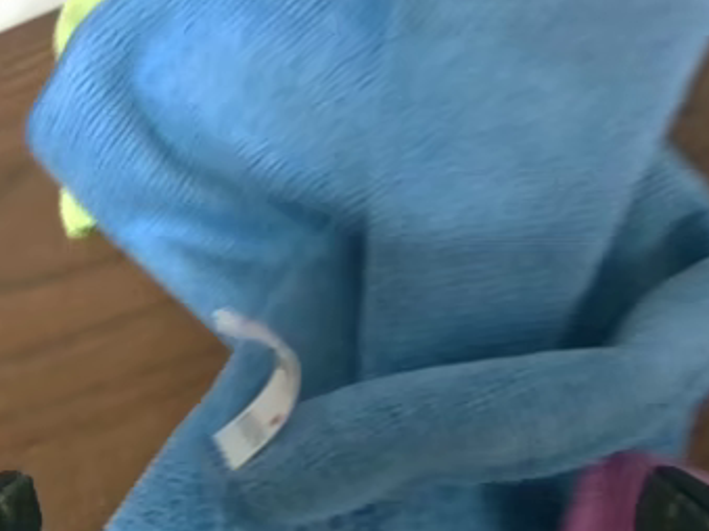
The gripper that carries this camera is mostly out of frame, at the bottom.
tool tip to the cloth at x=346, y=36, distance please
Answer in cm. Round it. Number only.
11

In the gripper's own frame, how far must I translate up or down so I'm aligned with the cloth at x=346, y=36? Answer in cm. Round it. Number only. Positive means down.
-6

